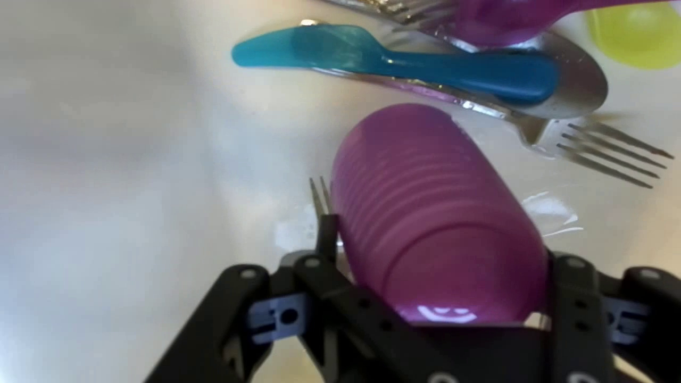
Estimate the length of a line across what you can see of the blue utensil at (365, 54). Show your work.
Physical size ~ 16.2 cm
Opposite edges: (250, 39), (557, 79)
Apparent size = sqrt((557 - 250)**2 + (79 - 39)**2) = 310 px
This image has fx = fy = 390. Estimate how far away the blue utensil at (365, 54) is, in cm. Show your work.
Depth = focal length * physical size / apparent size = 390 * 16.2 / 310 = 20.4 cm
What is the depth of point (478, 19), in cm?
18.3
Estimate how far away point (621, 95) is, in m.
0.21
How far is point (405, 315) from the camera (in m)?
0.12
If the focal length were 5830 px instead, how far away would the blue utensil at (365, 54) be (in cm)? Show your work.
Depth = focal length * physical size / apparent size = 5830 * 16.2 / 310 = 304.7 cm
